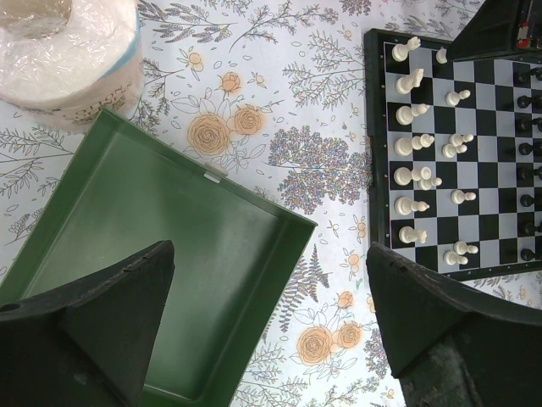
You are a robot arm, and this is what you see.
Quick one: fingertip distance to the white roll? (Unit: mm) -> 151
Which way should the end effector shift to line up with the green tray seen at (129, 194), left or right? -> left
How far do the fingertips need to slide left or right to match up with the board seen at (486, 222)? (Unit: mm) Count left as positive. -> -260
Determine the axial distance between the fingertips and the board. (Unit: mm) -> 162
